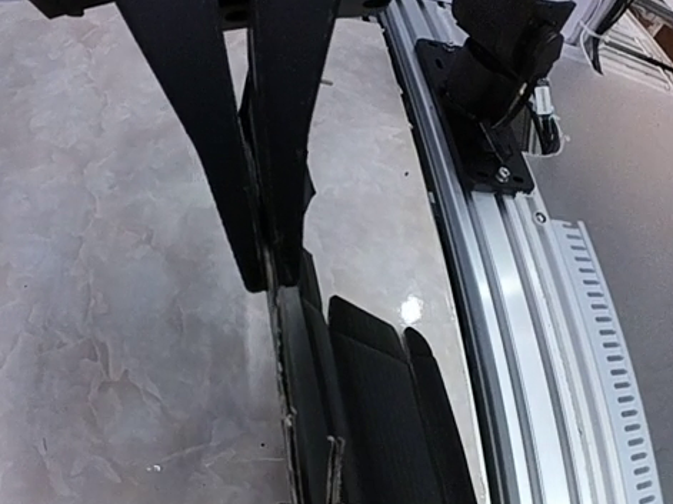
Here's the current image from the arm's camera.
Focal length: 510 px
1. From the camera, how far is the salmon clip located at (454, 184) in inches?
No salmon clip in this image.
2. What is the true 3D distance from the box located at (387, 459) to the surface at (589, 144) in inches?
16.2 in.
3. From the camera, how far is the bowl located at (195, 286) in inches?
No bowl visible.
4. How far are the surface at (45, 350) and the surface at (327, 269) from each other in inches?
7.0 in.
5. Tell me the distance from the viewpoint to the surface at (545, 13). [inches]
12.4 in.
